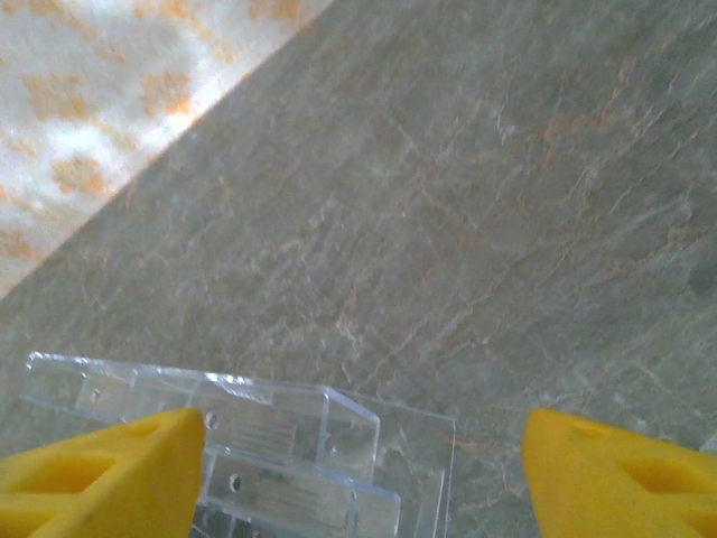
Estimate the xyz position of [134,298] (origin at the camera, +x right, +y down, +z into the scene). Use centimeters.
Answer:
(-20.1, 2.9, 38.4)

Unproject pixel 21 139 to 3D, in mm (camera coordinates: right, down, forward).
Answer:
(-333, -123, 423)

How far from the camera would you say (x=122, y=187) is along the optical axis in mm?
486

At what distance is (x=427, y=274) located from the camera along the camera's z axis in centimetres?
23.5

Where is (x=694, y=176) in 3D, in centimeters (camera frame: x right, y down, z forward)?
(14.0, -3.8, 18.4)

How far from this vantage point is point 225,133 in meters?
0.407

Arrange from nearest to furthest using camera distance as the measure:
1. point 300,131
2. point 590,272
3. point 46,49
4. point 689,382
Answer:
point 689,382 < point 590,272 < point 300,131 < point 46,49

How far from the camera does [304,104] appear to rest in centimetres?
35.7

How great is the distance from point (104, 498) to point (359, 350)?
0.606 feet

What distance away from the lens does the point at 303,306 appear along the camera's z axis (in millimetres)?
274

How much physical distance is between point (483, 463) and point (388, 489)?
0.157 feet

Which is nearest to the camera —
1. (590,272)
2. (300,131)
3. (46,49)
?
(590,272)

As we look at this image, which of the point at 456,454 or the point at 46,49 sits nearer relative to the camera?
the point at 456,454

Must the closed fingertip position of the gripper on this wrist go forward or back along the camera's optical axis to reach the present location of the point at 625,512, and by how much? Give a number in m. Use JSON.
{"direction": "back", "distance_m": 0.034}

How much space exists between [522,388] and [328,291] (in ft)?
0.411

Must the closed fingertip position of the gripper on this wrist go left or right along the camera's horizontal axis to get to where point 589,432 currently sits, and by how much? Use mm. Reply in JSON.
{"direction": "right", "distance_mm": 41}

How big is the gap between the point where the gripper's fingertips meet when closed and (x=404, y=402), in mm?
127

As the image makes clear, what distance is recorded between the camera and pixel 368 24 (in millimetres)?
352

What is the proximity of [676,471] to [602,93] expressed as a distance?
20.6 cm

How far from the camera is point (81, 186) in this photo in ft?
1.572

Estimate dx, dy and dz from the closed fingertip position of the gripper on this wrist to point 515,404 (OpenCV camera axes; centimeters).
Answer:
(6.5, 2.4, 9.4)

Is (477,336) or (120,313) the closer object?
(477,336)

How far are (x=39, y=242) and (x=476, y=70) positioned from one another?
53.1cm

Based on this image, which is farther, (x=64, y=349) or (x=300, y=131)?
(x=64, y=349)

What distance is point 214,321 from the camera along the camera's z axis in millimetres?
315

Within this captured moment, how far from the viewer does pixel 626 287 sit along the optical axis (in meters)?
0.181

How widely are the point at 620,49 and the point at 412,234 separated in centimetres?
14.3
